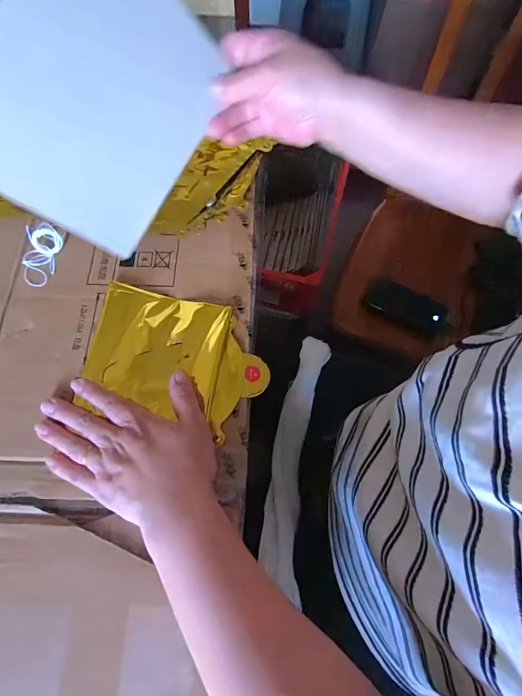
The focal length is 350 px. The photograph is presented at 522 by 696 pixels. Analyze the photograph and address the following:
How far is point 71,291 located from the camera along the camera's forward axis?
354mm

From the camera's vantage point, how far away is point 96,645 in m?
0.244

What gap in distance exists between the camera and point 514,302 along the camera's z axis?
0.649 meters

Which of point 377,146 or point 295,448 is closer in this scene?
point 377,146

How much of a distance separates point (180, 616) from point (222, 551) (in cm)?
4.1

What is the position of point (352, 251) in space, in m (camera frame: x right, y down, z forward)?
(0.184, -0.193, 0.692)

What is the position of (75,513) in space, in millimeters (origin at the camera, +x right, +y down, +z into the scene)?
(-153, 137, 285)

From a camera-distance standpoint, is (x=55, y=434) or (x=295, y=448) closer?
(x=55, y=434)

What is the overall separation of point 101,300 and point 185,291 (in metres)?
0.084

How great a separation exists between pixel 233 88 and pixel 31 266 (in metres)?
0.261

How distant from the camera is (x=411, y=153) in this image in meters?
0.305

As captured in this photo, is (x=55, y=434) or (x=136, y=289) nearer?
(x=55, y=434)

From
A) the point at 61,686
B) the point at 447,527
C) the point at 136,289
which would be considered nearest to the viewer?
the point at 447,527

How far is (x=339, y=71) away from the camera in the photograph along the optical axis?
271 millimetres

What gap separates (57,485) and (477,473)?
312 mm

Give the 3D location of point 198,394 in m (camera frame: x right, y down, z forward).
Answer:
(-0.057, 0.043, 0.317)

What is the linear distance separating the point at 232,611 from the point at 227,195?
1.233ft

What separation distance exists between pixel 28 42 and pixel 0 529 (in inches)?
14.17

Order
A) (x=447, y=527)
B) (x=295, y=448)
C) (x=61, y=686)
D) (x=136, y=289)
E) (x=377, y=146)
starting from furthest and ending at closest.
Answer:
(x=295, y=448), (x=136, y=289), (x=377, y=146), (x=61, y=686), (x=447, y=527)

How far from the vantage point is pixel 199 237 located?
0.375 metres

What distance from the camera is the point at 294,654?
8.00 inches

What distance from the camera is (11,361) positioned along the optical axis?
1.082 feet

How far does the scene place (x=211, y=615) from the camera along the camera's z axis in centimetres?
19.5
